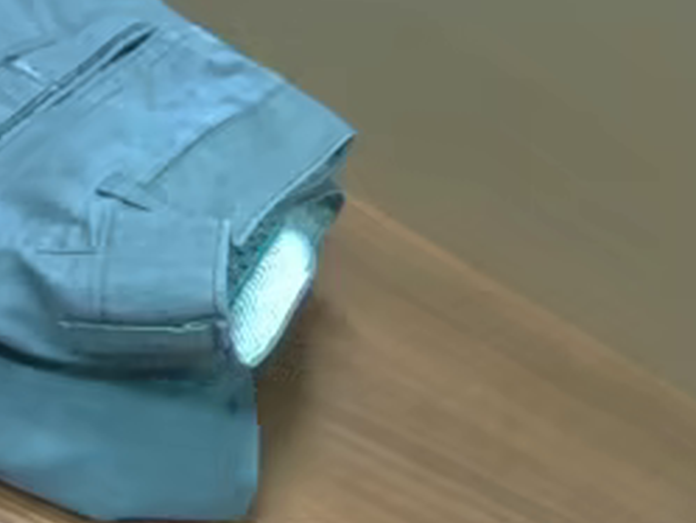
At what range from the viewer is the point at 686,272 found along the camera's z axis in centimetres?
58.8

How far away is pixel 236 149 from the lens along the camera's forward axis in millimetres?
385

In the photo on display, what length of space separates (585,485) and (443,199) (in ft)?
0.75

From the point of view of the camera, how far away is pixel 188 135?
0.38 metres

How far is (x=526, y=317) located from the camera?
59.2 centimetres

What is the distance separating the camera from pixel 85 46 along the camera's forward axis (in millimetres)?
409

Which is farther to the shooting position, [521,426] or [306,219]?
[521,426]

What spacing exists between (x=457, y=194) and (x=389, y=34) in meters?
0.11

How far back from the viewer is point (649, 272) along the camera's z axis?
594 millimetres

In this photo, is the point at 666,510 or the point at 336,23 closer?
the point at 666,510

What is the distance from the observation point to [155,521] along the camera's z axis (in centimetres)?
31.6

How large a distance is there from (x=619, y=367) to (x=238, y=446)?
356 millimetres

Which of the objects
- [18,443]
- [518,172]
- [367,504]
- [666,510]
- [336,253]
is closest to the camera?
[18,443]

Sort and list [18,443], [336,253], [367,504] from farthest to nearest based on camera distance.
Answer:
[336,253]
[367,504]
[18,443]

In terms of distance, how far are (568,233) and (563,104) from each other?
0.282 ft

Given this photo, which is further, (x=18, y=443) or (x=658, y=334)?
(x=658, y=334)

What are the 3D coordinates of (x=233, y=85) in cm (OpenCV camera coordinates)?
(-4.8, -7.7, 42.4)

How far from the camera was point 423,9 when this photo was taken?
1.866 ft

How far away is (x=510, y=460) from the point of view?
17.49 inches

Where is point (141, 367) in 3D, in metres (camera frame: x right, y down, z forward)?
(-0.064, 0.034, 0.296)

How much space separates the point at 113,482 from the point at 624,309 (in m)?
0.41

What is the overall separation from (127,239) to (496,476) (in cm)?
21.8

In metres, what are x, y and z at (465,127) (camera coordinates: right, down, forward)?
(0.077, -0.085, 0.589)
